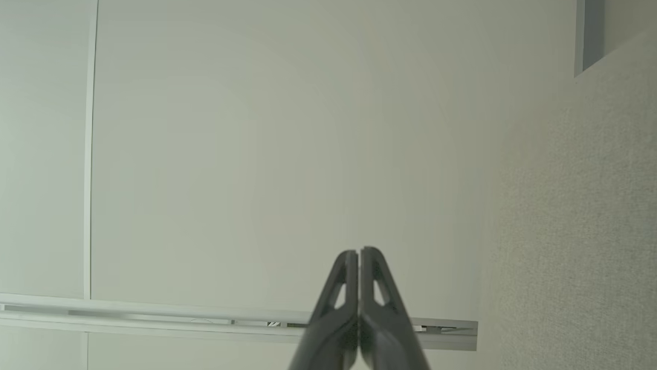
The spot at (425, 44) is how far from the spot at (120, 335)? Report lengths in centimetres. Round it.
Somewhere around 102 centimetres.
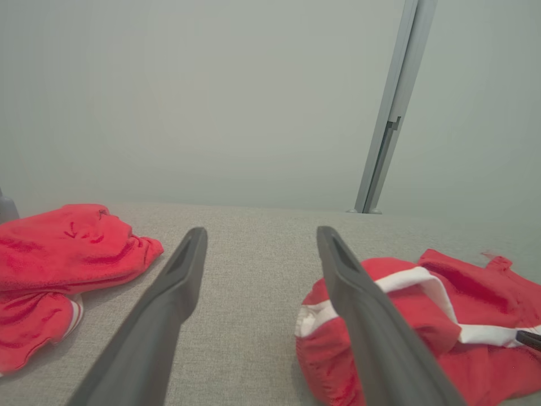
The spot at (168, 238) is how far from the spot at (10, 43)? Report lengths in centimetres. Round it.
Somewhere around 56 centimetres.
